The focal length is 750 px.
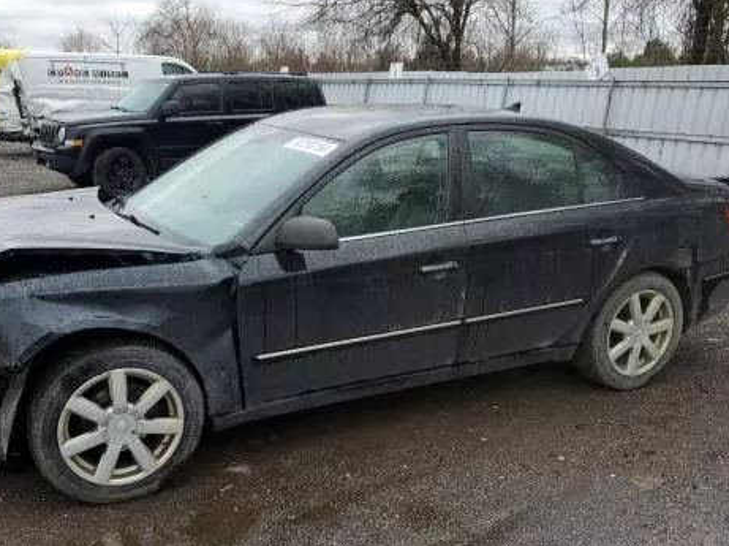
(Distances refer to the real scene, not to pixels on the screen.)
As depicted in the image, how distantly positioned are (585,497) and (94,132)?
9103 millimetres

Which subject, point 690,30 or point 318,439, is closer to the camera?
point 318,439

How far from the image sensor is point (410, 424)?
3932mm

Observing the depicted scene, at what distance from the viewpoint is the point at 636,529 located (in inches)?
123

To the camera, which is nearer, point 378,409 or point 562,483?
point 562,483

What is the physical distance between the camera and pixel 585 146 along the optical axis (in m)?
4.25

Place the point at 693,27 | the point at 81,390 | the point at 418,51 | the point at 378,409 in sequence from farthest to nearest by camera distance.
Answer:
1. the point at 418,51
2. the point at 693,27
3. the point at 378,409
4. the point at 81,390

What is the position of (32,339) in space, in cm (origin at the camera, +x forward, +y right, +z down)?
(277, -127, 25)

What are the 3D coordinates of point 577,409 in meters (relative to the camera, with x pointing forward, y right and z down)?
(4.23, 1.18, 0.75)

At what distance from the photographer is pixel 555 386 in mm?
4525

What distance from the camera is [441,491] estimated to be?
10.9 ft

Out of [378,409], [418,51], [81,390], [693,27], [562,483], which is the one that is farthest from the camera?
[418,51]

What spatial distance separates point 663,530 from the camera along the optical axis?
3.11 meters

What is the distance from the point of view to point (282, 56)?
116 feet

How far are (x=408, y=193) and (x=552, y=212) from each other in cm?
86

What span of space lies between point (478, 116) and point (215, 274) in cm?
167

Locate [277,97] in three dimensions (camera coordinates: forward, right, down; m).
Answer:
(11.90, -1.40, -2.81)

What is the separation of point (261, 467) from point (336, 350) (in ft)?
2.15

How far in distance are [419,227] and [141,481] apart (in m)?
1.72

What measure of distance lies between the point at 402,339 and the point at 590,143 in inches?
64.7

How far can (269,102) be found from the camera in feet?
38.9

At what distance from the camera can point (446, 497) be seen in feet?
10.8

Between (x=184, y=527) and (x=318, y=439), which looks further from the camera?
(x=318, y=439)
